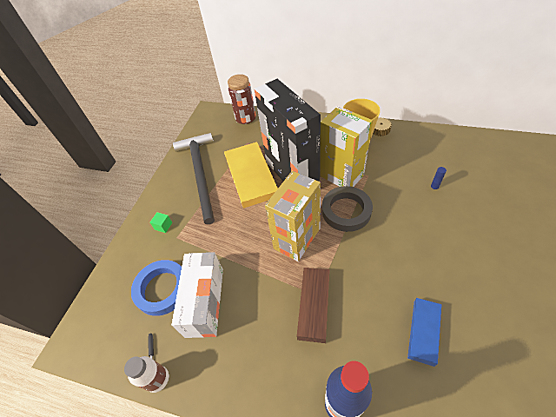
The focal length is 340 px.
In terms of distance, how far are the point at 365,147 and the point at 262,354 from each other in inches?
18.97

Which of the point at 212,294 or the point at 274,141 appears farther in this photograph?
the point at 274,141

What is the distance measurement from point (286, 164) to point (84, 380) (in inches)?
22.97

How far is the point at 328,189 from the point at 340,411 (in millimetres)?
507

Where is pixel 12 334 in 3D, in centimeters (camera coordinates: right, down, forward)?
(-121.4, 57.4, 156.6)

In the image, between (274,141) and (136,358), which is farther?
(274,141)

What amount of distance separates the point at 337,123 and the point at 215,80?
7.151ft

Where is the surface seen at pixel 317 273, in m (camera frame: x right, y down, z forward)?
(0.079, 0.129, 0.684)

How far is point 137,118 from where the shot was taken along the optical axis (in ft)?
8.039

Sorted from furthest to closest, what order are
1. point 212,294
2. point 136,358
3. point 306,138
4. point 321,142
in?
point 321,142, point 306,138, point 212,294, point 136,358

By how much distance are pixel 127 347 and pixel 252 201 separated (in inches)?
15.77

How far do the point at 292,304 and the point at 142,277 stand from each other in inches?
12.57

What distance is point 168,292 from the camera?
71.8 cm

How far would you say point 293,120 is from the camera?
66.2cm

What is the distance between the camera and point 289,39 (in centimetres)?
104.7

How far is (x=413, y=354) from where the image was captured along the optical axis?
585 millimetres

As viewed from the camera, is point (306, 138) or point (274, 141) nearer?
point (306, 138)

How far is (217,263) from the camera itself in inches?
27.35

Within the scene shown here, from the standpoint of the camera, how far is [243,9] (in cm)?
101.2

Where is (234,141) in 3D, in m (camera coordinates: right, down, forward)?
(-0.126, -0.193, 0.982)

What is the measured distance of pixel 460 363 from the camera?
58.9 cm

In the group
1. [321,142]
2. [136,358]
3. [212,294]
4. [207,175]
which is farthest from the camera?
[207,175]

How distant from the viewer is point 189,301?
620mm
